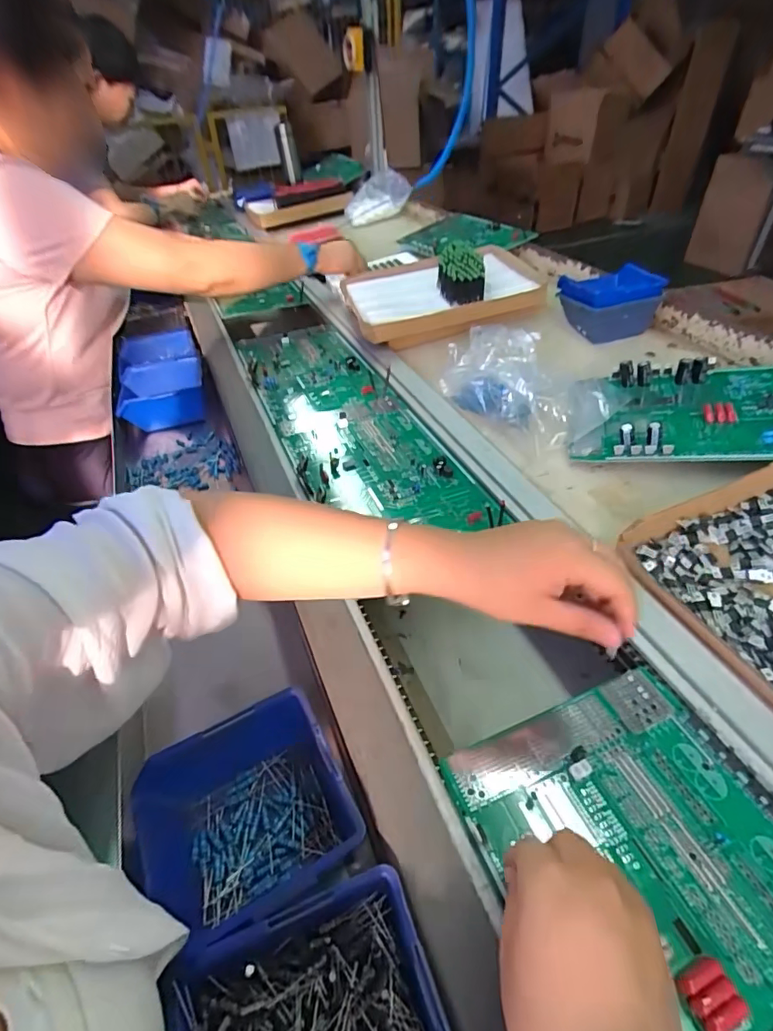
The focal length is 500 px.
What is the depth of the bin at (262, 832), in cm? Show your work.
Endpoints: (140, 878), (343, 778)
Real span ≈ 15.3 cm
Apparent span = sqrt((343 - 140)^2 + (878 - 778)^2) = 226 px
Depth = focal length * real span / apparent span = 500 * 15.3 / 226 = 33.8 cm
